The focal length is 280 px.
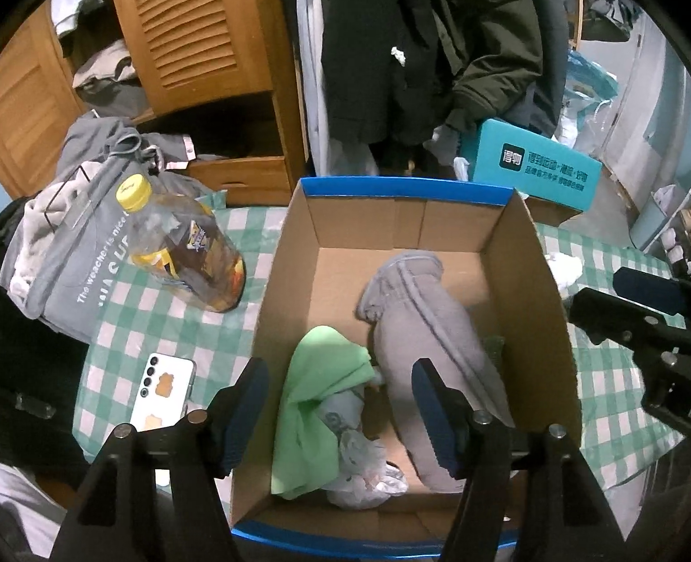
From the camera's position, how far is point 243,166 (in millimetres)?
726

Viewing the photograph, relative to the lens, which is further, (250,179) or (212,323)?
(250,179)

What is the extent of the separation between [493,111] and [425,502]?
1.900ft

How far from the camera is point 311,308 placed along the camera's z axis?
308 millimetres

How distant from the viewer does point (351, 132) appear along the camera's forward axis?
48.3cm

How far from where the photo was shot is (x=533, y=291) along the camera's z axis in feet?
0.672

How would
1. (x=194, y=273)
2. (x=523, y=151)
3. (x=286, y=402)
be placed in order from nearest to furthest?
(x=286, y=402), (x=194, y=273), (x=523, y=151)

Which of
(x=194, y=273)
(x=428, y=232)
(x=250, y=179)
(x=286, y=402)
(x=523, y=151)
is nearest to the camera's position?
(x=286, y=402)

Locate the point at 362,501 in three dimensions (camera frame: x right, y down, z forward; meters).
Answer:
(0.016, 0.183, 0.175)

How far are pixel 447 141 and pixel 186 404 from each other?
68.2cm

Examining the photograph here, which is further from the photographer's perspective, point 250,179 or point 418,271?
point 250,179

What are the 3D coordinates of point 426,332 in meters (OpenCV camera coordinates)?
(0.064, 0.040, 0.209)

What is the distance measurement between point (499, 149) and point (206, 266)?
522 mm

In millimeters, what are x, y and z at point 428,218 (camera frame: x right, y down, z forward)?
(91, -69, 286)

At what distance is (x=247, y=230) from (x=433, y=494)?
393mm

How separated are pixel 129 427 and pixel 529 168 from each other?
641 millimetres

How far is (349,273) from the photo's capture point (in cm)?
32.8

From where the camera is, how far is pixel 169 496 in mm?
186

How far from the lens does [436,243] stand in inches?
12.59

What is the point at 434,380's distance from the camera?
90mm

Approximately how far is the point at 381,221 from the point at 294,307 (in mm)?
134

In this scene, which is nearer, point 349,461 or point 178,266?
point 349,461

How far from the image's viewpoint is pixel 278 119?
593 mm
